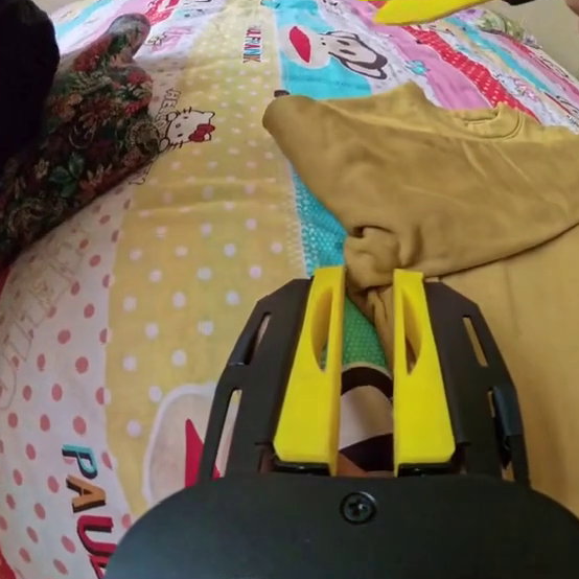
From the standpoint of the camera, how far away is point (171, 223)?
0.210m

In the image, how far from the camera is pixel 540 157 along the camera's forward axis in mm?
296

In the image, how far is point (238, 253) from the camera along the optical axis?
0.651ft

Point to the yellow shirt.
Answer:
(493, 206)

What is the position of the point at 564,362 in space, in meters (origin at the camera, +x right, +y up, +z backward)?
(0.210, -0.062, -0.158)

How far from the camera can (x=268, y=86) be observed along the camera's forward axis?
317 mm

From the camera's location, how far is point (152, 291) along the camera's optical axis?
185mm

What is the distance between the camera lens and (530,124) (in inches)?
13.36

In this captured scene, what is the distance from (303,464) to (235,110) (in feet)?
1.070

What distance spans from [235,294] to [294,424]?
0.123 meters

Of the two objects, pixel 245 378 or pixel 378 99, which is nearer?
pixel 245 378

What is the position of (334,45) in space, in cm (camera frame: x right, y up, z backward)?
(5.2, 43.0, -41.2)

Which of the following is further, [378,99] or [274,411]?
[378,99]

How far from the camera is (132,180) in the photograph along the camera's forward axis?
0.761 ft

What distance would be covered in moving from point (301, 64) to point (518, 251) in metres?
0.384

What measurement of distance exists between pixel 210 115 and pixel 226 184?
0.369 ft

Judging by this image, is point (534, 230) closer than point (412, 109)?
Yes

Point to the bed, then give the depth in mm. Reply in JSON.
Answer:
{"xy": [180, 206], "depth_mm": 218}

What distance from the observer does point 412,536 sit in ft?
0.128
